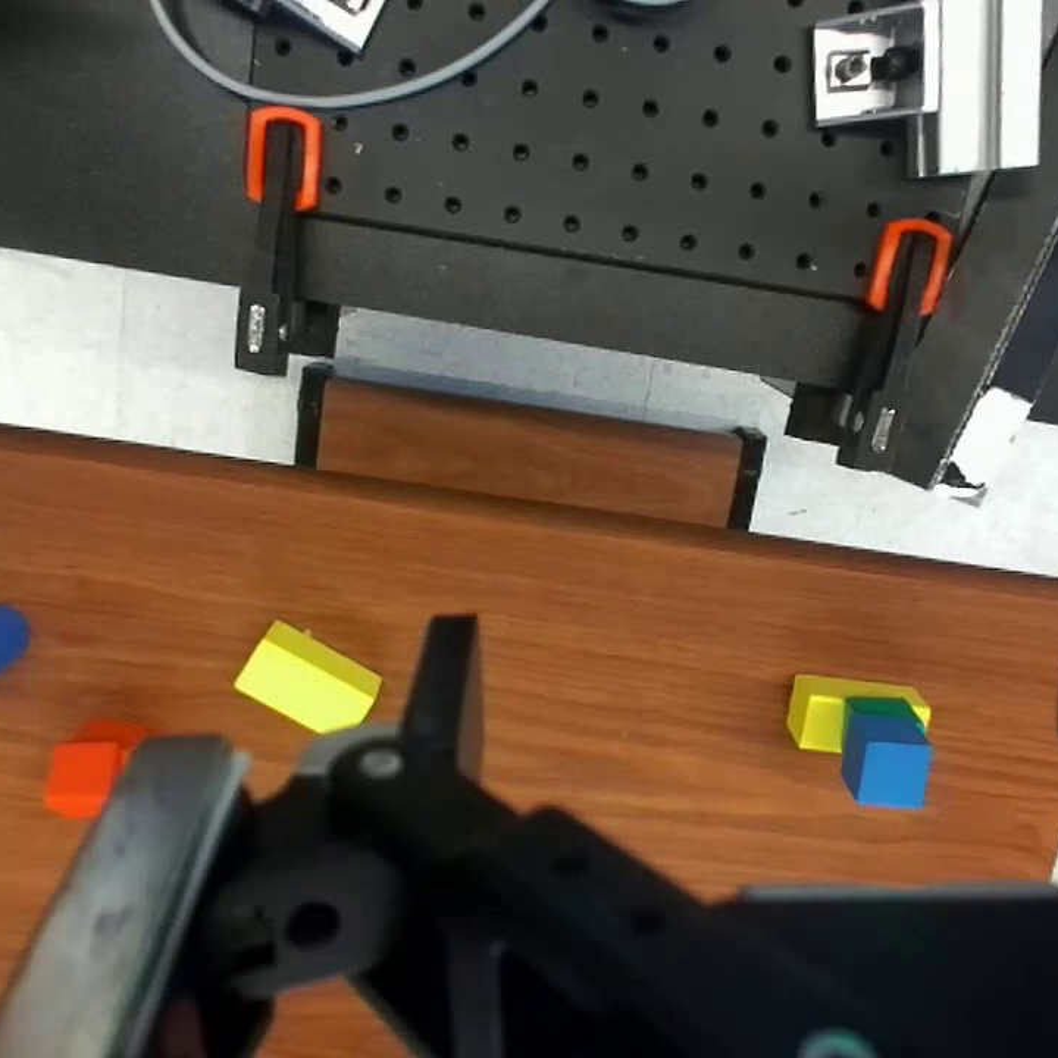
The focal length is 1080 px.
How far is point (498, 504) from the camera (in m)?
0.523
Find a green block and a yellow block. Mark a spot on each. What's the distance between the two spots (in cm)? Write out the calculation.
Green block: pixel (888, 709), depth ≈ 49.4 cm
Yellow block: pixel (309, 676), depth ≈ 48.8 cm
Offset in the image plane ≈ 26.4 cm
Depth offset = 49.4 − 48.8 = 0.6 cm
Straight-line distance = √(offset in the image plane² + depth offset²) = √(26.4² + 0.6²) = 26.4 cm
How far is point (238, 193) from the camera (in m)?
0.477
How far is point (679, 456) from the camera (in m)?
1.165
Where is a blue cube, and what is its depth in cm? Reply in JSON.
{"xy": [888, 772], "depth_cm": 45.7}
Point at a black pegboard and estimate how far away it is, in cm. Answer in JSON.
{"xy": [597, 134], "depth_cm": 47.0}
